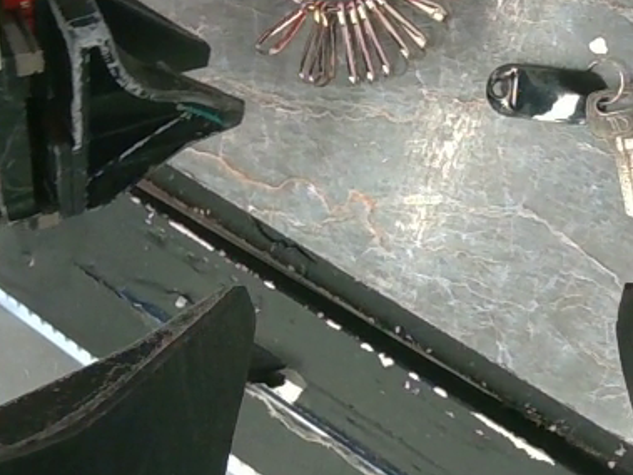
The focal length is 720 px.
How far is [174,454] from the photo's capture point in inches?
4.36

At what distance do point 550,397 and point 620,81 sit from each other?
14.8cm

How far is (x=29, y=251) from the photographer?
485 millimetres

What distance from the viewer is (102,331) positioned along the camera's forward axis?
1.528ft

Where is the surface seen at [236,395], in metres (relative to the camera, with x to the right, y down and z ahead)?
(-0.015, 0.031, 0.145)

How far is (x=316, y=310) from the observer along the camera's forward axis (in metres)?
0.38

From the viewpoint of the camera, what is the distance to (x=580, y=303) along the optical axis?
0.30 m

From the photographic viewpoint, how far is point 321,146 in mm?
351

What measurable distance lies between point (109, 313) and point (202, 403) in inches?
13.85

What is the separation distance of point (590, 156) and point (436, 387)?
0.14 meters

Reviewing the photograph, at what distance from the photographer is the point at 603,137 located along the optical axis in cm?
27.3

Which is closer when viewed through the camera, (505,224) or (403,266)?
(505,224)

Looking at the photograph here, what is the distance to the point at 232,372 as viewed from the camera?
0.14 metres

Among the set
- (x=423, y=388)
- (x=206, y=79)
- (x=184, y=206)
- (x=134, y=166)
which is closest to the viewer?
(x=134, y=166)

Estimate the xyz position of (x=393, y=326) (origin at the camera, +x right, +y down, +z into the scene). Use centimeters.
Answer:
(3.9, 4.5, 36.2)

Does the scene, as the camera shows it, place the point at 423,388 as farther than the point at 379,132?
Yes

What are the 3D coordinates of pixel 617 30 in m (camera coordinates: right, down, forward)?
(0.116, -0.080, 0.263)

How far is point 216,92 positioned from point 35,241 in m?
0.23

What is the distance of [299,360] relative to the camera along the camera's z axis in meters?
0.39

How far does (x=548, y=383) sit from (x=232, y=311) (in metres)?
0.22

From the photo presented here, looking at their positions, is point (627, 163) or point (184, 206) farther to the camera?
point (184, 206)

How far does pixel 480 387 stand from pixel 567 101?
0.478ft

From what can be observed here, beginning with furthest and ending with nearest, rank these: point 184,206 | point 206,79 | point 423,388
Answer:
point 184,206, point 206,79, point 423,388
